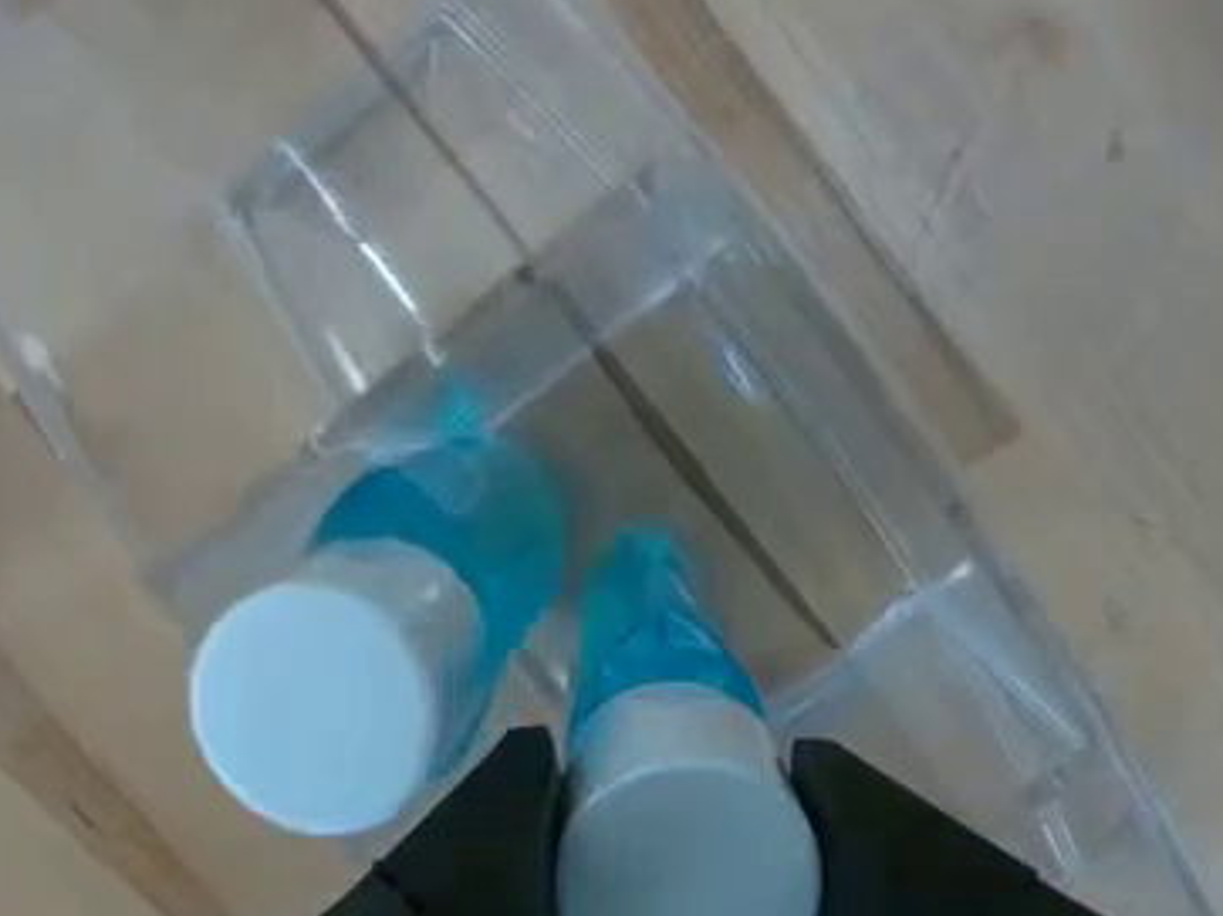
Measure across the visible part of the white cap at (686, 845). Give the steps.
Actual size ≈ 2.0 cm
Edge pixels: (562, 845), (815, 845)
Size in the image = 815 - 562 = 253 px
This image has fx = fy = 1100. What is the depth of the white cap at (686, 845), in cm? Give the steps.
Distance from the camera = focal length * actual size / size in the image = 1100 * 2.0 / 253 = 8.7 cm
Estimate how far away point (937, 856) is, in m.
0.078
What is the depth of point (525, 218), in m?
0.180
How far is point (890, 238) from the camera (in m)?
0.171
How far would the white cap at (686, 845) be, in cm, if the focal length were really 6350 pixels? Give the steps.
Distance from the camera = focal length * actual size / size in the image = 6350 * 2.0 / 253 = 50.2 cm
